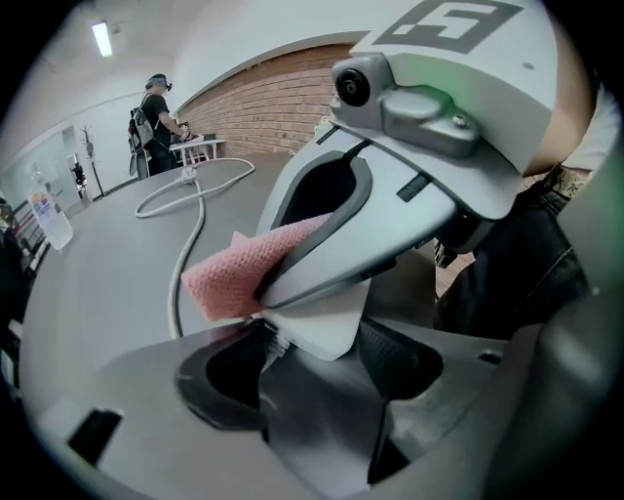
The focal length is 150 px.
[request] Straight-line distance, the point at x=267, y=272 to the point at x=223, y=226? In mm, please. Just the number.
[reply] 148
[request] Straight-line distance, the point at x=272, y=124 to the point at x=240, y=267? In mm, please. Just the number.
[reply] 1294
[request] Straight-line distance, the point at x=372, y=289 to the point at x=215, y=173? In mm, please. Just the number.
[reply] 499
